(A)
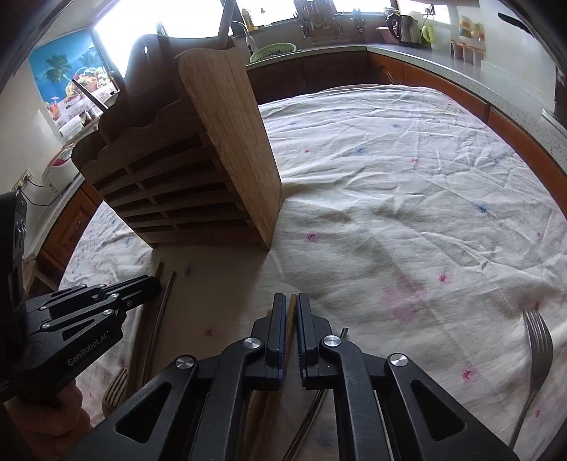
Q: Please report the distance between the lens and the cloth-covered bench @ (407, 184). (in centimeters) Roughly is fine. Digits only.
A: 16
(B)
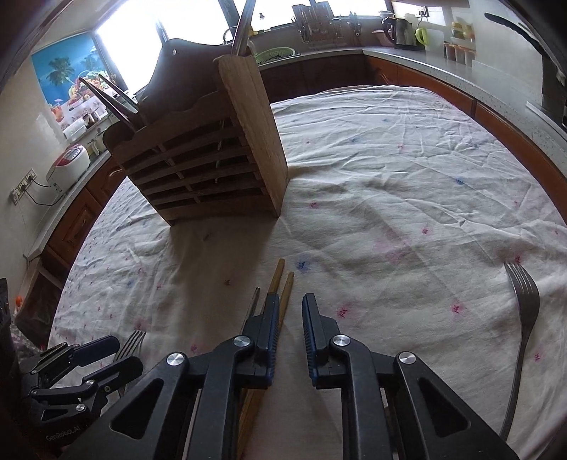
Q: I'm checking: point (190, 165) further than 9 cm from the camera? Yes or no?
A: Yes.
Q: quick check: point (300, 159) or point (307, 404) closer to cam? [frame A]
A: point (307, 404)
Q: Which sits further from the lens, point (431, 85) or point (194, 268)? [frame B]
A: point (431, 85)
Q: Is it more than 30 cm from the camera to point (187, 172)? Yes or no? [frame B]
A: No.
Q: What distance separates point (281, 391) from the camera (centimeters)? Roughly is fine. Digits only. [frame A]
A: 10
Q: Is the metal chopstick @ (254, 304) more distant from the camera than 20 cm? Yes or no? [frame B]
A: No.
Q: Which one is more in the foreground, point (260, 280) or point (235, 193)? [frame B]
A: point (260, 280)
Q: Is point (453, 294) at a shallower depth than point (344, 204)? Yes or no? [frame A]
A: Yes.
